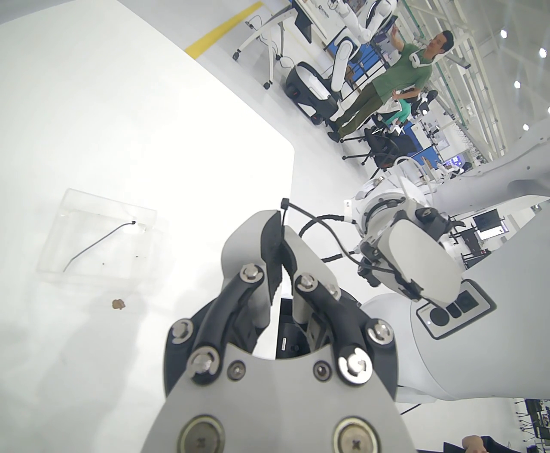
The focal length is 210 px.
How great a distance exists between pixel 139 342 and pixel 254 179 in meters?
0.37

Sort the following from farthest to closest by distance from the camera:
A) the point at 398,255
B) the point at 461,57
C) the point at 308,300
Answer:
the point at 461,57, the point at 398,255, the point at 308,300

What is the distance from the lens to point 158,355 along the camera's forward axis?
240 mm

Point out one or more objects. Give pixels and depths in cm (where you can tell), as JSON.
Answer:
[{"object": "thin black zip tie", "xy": [284, 205]}, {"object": "small brown crumb", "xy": [118, 304], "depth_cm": 23.3}, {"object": "shallow clear tray", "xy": [85, 214]}]

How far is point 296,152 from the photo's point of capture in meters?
2.22

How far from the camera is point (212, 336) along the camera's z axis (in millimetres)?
66

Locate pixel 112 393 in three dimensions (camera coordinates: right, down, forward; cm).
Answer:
(-17.7, 17.7, 20.0)

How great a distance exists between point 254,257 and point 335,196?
2.46m

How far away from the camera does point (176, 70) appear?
0.45 metres

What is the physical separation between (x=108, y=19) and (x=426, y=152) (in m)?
5.64

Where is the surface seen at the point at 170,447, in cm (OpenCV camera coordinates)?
(-2.6, 5.1, 4.3)

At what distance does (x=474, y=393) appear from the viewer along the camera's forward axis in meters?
0.31

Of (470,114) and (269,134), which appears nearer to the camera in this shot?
(269,134)

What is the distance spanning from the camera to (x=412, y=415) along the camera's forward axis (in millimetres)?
1743

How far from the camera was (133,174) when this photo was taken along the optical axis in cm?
30.3

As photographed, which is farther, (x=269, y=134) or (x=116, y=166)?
(x=269, y=134)

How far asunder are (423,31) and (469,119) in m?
2.36

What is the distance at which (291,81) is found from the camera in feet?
7.99
